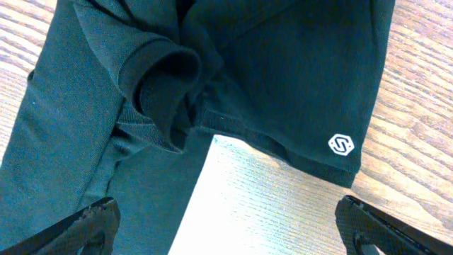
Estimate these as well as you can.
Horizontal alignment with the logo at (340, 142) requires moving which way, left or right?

I'd say right.

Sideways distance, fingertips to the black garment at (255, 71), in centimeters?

2.2 cm right, approximately.

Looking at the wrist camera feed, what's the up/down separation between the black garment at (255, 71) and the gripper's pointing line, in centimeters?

About 3.4 cm up.

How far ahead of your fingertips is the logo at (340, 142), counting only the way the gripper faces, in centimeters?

Roughly 9.1 cm ahead of the tips.

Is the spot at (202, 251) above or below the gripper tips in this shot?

The spot at (202, 251) appears below the gripper tips in the shot.

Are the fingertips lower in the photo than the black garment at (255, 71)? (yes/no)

Yes.

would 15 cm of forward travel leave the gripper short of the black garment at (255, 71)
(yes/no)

no

